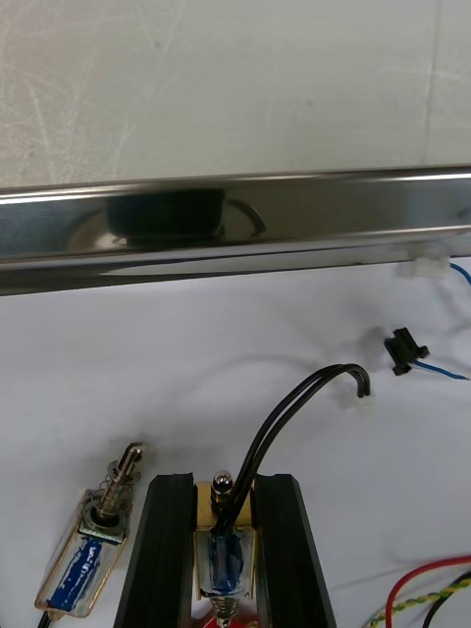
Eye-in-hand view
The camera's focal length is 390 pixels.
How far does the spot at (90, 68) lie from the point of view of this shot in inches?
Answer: 3.3
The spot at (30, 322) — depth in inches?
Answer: 3.8
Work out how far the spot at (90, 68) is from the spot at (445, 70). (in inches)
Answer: 3.4
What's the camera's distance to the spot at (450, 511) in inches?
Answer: 5.6
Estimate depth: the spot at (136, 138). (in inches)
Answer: 3.5
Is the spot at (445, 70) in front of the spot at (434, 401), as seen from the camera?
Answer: yes
